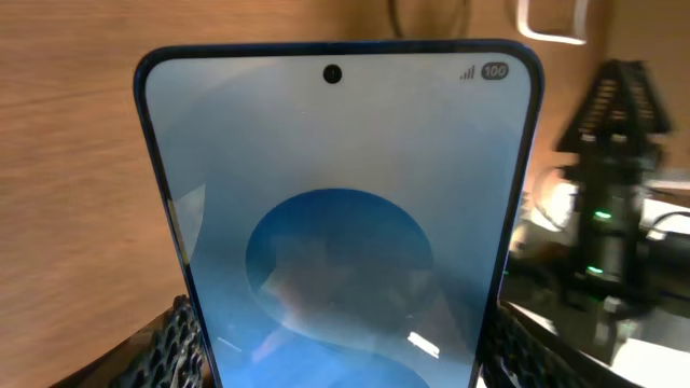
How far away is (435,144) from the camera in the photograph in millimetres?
70

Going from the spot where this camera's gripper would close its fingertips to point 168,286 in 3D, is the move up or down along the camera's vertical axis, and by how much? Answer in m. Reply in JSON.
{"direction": "down", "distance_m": 0.038}

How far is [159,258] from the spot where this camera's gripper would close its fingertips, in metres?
0.220

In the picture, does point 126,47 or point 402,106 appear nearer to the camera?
point 402,106

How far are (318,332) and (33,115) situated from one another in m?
0.223

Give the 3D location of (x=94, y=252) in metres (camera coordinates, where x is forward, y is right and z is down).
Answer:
(0.237, -0.172, 0.040)

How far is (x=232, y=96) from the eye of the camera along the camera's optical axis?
0.220 ft

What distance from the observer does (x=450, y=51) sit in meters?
0.063

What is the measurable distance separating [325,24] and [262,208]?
0.900ft

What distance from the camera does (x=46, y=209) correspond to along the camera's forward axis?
215 millimetres

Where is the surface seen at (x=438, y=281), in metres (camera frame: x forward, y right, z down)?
(0.083, 0.022, 0.021)

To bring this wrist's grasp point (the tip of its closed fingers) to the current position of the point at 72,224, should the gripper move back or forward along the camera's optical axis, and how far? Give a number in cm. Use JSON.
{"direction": "forward", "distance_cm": 13.0}

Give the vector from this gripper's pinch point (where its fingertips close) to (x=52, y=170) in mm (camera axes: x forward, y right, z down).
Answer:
(117, -179, -49)

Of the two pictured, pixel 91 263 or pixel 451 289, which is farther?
pixel 91 263

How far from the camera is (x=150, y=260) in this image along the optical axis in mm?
260

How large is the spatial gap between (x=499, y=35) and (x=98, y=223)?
0.506 m

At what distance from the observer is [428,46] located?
63 millimetres

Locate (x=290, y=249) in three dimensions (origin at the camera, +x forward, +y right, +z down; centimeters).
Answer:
(8.1, -1.3, 1.3)

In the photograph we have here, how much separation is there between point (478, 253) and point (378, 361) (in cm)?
4.0

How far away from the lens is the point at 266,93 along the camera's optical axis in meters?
0.067

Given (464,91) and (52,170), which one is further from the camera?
(52,170)

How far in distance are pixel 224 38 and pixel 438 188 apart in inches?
9.48

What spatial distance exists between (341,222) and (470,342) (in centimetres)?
4.7

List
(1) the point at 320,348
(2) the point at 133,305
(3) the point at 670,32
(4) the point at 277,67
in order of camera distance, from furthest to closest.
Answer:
(3) the point at 670,32
(2) the point at 133,305
(1) the point at 320,348
(4) the point at 277,67

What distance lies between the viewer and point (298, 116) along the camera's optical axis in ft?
0.225

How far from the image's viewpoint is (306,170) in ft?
0.239

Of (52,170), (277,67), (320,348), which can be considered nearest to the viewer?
(277,67)
